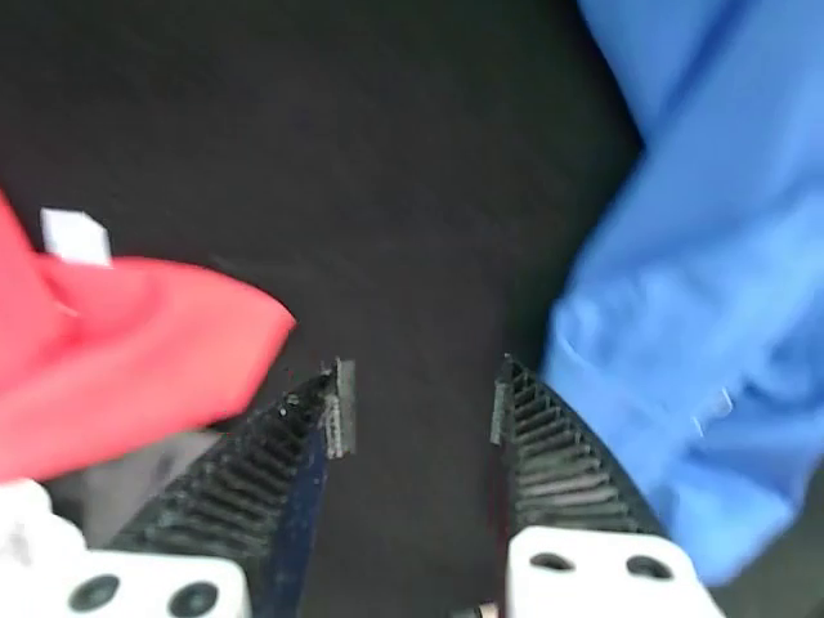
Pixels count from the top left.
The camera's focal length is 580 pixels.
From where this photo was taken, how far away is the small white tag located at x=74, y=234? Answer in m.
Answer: 0.201 metres
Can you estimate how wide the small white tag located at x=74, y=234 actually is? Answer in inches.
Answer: 0.8 inches
